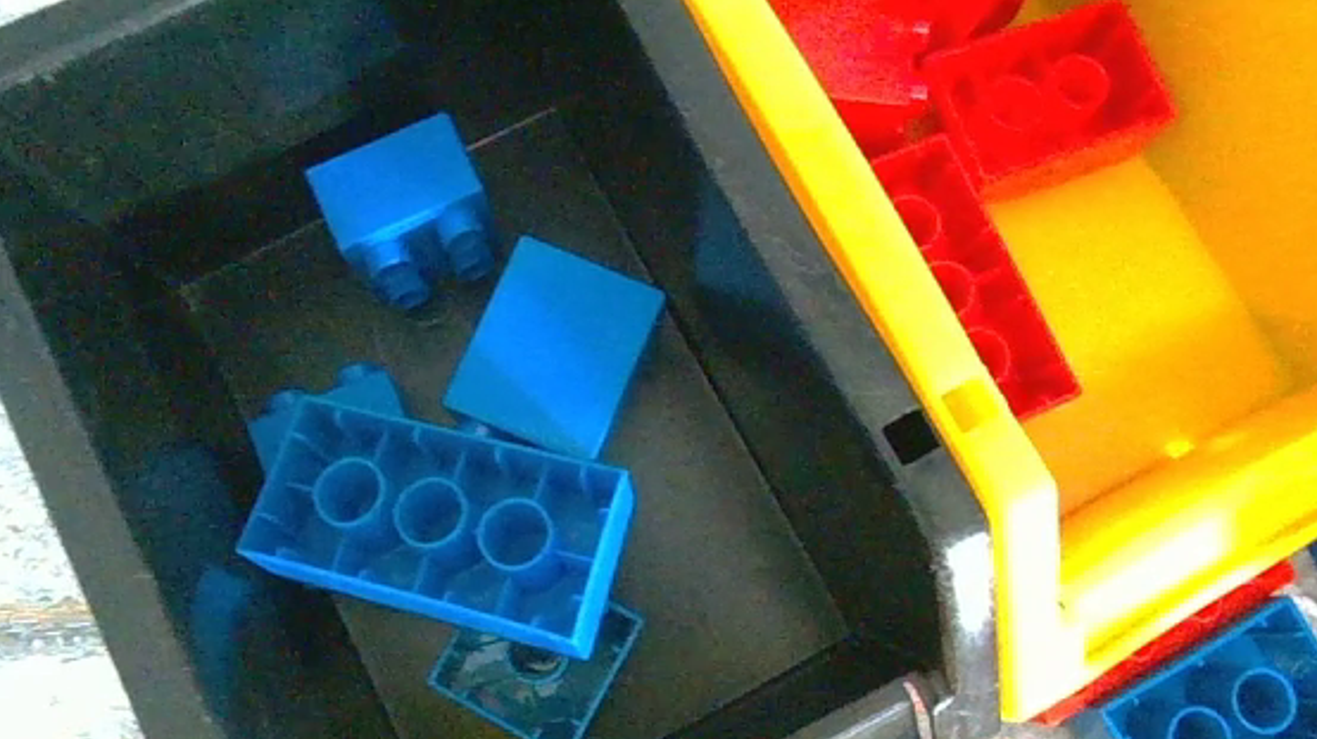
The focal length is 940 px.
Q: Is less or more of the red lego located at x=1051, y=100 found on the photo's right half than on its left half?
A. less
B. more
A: B.
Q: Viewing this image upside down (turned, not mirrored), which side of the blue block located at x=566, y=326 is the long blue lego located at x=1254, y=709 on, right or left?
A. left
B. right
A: A.
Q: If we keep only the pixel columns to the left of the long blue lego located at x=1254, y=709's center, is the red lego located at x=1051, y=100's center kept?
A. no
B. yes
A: B.
